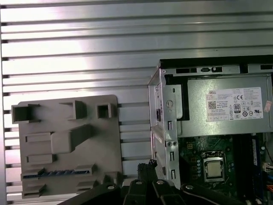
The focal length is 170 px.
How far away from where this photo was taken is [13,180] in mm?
368

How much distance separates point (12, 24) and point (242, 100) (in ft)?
1.593

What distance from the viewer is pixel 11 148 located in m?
0.373

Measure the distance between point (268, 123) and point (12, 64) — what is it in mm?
495

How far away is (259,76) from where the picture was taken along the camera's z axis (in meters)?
0.227

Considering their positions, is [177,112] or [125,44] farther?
[125,44]

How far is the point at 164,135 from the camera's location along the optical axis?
209 mm

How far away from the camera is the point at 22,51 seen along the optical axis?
37.9 cm

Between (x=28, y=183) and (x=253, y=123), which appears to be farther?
(x=28, y=183)

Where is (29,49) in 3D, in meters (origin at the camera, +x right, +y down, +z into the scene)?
(-0.242, -0.125, 0.379)

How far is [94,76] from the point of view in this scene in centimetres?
38.0

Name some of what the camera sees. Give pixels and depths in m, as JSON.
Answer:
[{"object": "ram", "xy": [56, 173], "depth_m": 0.349}]

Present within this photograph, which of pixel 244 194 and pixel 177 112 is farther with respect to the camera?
pixel 244 194

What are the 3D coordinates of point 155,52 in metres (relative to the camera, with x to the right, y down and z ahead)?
(0.044, -0.118, 0.384)

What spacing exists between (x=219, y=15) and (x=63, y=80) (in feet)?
1.276

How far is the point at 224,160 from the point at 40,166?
0.397 meters

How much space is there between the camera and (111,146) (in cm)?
37.0

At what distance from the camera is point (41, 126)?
1.204 feet
